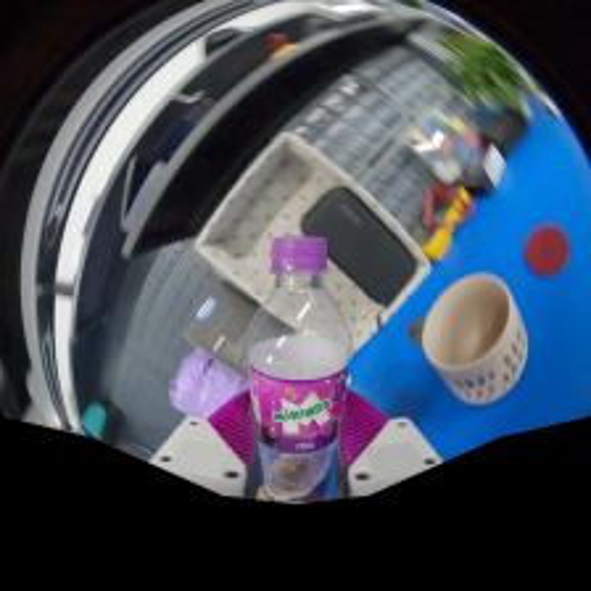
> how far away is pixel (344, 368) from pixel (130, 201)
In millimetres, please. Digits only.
488
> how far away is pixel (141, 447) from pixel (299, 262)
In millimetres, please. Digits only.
1104
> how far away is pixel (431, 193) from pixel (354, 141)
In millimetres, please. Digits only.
192
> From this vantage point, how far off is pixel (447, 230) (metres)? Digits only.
0.34
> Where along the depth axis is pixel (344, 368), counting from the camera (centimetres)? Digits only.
11
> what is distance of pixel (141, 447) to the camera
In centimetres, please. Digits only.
64
